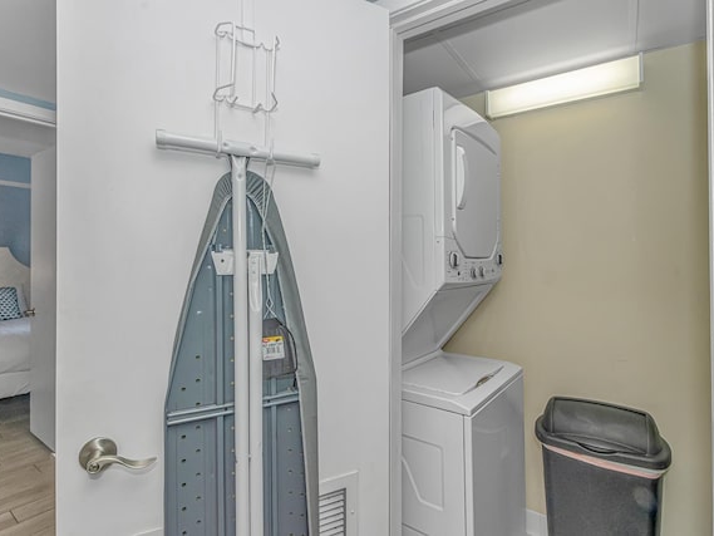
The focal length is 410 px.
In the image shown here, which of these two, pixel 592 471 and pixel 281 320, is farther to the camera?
pixel 592 471

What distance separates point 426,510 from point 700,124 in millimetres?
2168

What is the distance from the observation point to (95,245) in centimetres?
91

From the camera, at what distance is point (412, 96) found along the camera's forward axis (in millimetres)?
1788

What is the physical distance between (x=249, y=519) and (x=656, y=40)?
8.44ft

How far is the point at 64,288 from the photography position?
2.87 ft

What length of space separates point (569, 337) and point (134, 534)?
2155 millimetres

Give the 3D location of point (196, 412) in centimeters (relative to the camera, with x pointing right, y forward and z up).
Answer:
(-40, 102, -36)

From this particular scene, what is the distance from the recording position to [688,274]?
195cm

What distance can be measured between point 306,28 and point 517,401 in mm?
1989

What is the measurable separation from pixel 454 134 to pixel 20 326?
13.6ft

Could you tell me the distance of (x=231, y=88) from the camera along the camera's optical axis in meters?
1.08

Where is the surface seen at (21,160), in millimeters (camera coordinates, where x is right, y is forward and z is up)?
(-2593, 3236, 837)

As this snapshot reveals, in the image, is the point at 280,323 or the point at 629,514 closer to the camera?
the point at 280,323

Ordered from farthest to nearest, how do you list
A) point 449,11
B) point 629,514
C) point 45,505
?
point 45,505 > point 629,514 > point 449,11

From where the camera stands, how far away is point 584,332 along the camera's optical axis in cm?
222

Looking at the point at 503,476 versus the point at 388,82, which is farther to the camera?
the point at 503,476

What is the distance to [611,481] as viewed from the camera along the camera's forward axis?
1798 millimetres

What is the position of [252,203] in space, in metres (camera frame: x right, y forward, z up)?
(-0.28, 1.11, 0.17)

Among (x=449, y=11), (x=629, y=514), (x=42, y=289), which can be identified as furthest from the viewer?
(x=42, y=289)

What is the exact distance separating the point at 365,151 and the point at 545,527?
2.26 m

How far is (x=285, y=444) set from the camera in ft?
3.82

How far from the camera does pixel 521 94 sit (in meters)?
2.34
